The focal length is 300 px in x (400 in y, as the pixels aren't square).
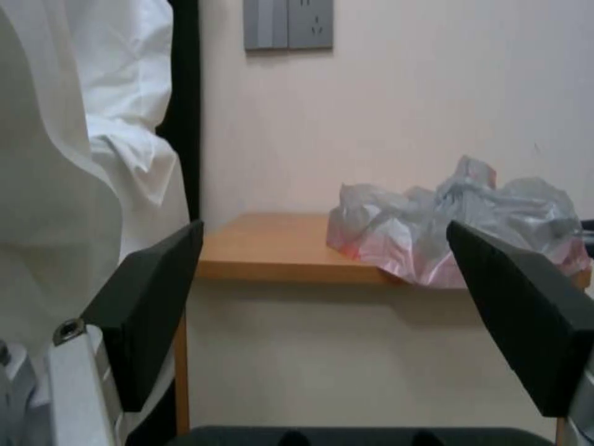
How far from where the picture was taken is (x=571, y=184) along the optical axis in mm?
572

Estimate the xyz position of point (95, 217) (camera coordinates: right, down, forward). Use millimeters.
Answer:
(-91, -2, 134)

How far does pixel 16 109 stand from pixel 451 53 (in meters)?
0.638

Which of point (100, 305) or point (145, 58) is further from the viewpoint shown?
point (145, 58)

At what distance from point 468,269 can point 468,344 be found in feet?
0.694

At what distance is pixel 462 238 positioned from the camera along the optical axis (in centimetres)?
11.0

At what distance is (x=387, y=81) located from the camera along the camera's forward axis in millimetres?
575

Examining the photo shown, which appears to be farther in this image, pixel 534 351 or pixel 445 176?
pixel 445 176

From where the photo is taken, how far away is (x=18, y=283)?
132mm

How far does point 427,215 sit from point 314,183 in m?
0.345

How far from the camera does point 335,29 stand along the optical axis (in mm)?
570

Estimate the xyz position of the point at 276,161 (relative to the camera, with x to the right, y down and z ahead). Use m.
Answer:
(-0.043, -0.091, 0.599)

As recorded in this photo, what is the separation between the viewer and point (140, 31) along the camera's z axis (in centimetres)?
44.0

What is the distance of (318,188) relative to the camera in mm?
599

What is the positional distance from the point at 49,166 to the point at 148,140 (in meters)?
0.292

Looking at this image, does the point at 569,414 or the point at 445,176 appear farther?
the point at 445,176

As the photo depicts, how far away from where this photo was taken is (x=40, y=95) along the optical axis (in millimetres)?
102
